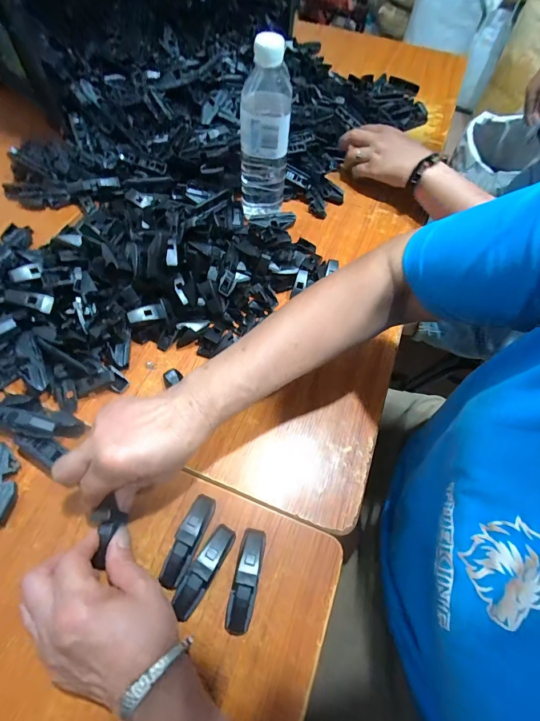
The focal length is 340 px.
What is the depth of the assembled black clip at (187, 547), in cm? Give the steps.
Edges: (208, 496), (163, 586)
Actual span ≈ 8.9 cm
Span in pixels = √((208 − 163)² + (586 − 496)²) = 101 px
Distance from the camera = focal length × actual span ÷ span in pixels = 340 × 8.9 ÷ 101 = 30.0 cm
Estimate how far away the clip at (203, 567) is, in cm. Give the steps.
Edges: (227, 527), (176, 616)
Actual span ≈ 8.8 cm
Span in pixels = √((227 − 176)² + (616 − 527)²) = 103 px
Distance from the camera = focal length × actual span ÷ span in pixels = 340 × 8.8 ÷ 103 = 29.0 cm
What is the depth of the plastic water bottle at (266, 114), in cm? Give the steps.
Edges: (270, 32), (258, 218)
Actual span ≈ 25.0 cm
Span in pixels = √((270 − 258)² + (218 − 32)²) = 186 px
Distance from the camera = focal length × actual span ÷ span in pixels = 340 × 25.0 ÷ 186 = 45.7 cm
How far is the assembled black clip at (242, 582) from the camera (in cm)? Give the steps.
Edges: (257, 530), (233, 635)
Actual span ≈ 9.2 cm
Span in pixels = √((257 − 233)² + (635 − 530)²) = 108 px
Distance from the camera = focal length × actual span ÷ span in pixels = 340 × 9.2 ÷ 108 = 29.0 cm
